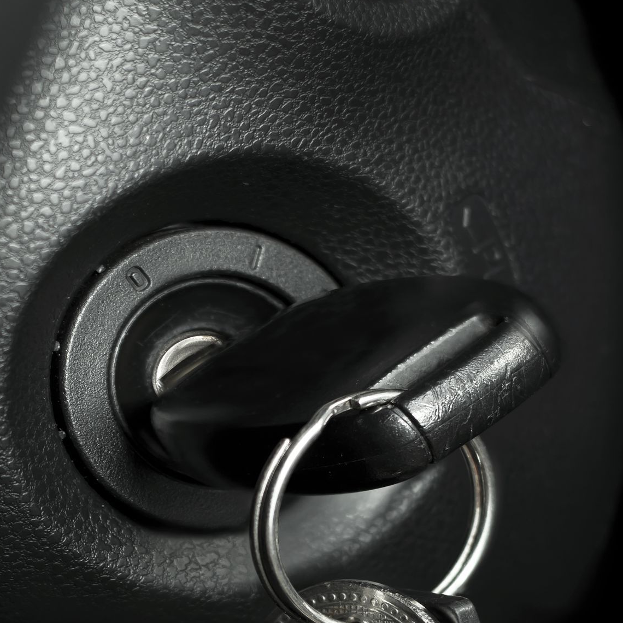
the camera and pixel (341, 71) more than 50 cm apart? No
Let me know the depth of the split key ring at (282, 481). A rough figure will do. 19 cm
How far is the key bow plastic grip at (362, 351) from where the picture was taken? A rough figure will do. 19 cm
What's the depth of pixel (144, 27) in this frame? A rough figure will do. 20 cm
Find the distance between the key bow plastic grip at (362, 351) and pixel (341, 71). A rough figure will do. 4 cm
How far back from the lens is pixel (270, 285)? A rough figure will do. 22 cm
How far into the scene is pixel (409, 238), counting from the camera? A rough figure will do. 22 cm
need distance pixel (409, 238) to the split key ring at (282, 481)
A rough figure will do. 5 cm
